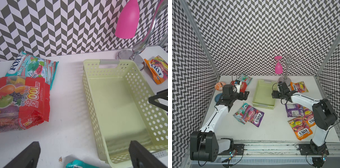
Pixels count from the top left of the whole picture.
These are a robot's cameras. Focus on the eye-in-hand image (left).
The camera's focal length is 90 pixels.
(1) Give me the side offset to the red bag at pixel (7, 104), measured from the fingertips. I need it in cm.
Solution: Left 18.2 cm.
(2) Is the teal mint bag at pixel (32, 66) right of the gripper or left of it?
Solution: Left.
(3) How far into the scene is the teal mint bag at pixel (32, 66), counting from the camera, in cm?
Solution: ~36.3 cm.
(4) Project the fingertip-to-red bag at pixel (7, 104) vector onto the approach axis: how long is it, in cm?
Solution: ~13.4 cm.
